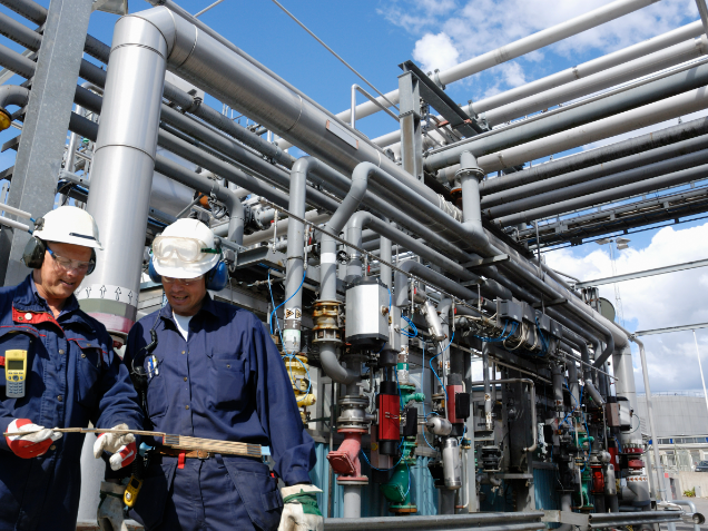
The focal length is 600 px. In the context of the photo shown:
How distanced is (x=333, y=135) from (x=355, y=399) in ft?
8.46

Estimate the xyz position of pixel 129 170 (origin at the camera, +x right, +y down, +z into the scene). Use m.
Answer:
(-1.34, -0.56, 3.61)

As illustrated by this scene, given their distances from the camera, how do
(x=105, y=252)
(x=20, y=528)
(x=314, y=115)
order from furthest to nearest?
(x=314, y=115) → (x=105, y=252) → (x=20, y=528)

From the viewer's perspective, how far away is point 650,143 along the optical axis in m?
7.11

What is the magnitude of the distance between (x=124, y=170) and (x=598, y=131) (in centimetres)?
551

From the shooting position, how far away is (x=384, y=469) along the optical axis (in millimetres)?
5578

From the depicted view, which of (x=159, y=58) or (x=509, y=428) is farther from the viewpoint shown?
(x=509, y=428)

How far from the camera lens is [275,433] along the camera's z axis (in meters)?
2.07

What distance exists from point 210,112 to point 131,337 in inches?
177

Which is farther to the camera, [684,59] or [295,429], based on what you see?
[684,59]

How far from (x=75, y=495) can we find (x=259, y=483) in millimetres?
574

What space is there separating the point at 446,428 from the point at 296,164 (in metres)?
3.11

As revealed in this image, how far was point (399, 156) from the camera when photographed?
11578mm

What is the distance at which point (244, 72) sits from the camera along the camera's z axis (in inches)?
200

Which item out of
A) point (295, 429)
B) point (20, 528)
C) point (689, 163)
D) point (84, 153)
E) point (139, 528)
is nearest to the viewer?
point (20, 528)

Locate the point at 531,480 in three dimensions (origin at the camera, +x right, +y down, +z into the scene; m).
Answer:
(2.65, 3.20, 9.01)

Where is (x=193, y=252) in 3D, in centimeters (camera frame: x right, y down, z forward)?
(-60, -5, 224)

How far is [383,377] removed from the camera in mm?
5879

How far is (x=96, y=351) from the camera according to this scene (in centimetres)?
203

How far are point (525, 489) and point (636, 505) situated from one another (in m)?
4.43

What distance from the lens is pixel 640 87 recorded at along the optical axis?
655 centimetres

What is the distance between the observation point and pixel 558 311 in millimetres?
10836
